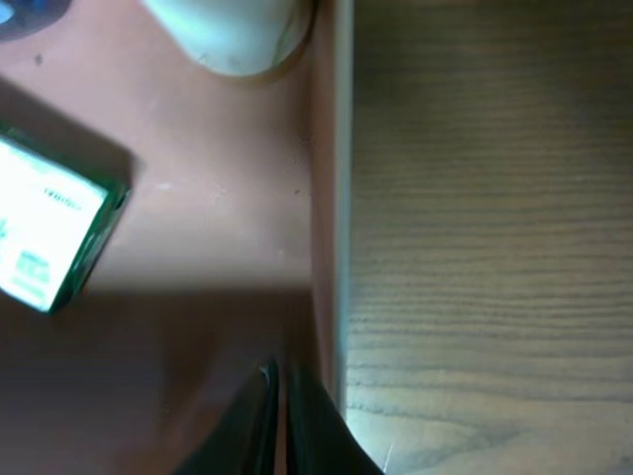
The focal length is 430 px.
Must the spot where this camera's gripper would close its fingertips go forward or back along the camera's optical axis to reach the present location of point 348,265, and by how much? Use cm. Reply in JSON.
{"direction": "forward", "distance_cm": 8.9}

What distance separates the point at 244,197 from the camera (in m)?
0.18

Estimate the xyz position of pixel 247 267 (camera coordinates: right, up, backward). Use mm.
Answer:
(-30, -13, -180)

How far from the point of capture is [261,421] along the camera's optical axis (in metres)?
0.07

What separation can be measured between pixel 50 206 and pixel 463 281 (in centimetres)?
16.6

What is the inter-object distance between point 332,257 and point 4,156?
128 mm

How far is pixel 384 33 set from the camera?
0.570 feet

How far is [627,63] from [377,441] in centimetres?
18.9

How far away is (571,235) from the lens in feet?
0.62

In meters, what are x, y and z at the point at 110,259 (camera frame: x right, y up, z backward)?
(-0.088, -0.009, -0.175)

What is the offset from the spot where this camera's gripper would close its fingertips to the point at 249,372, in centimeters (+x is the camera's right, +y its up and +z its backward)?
(-2.1, -2.5, -9.2)

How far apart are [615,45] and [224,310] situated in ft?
0.63

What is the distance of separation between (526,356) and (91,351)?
191mm

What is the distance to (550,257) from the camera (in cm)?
19.0

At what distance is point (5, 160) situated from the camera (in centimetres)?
14.0

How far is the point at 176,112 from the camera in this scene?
0.17m

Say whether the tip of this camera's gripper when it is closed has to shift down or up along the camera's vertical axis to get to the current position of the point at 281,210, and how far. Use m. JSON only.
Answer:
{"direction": "up", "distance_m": 0.046}

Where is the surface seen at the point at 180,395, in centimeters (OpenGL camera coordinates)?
(-6.1, -7.0, -18.5)

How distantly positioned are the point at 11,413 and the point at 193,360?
0.09 m

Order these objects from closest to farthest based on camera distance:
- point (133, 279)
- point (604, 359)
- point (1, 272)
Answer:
point (1, 272), point (133, 279), point (604, 359)

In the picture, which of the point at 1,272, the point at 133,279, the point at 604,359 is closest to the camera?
the point at 1,272

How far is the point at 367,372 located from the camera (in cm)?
19.0

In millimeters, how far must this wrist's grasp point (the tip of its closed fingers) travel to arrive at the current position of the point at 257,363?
95

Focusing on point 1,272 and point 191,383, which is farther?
point 191,383

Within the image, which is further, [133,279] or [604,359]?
[604,359]

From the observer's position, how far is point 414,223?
0.18 metres
